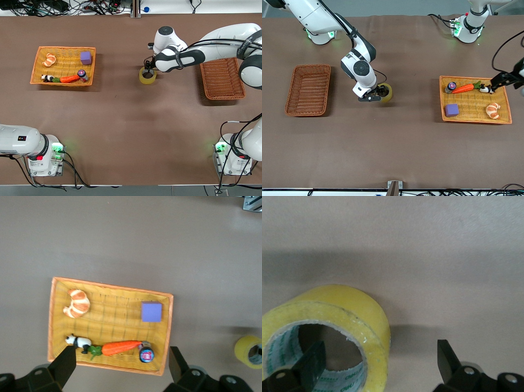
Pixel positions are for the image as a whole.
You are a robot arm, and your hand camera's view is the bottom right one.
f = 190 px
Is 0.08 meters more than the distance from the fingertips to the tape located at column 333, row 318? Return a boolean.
true

